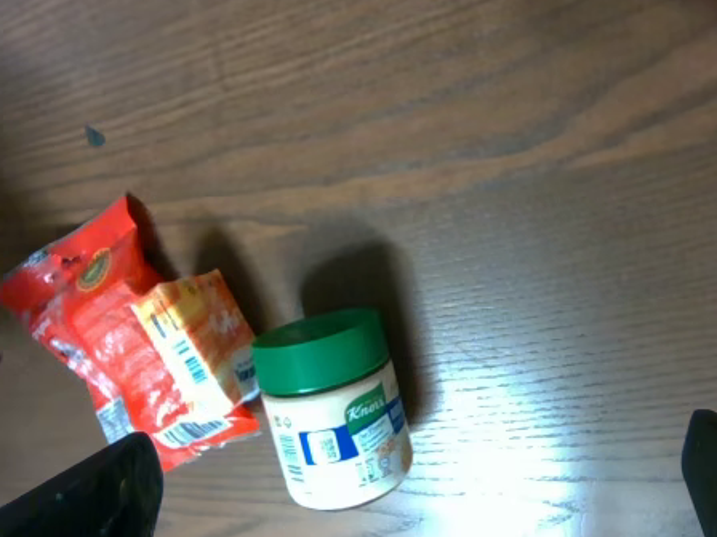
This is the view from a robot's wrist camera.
> Where does the jar at (322,360) sit laterally compared with the fingertips? Answer in inches. Number only. Use signs: + is right.
-1.5
> 2.4 inches forward along the gripper axis — would that still leave it short of the jar at (322,360)? Write 1 for yes and 0 for no.
1
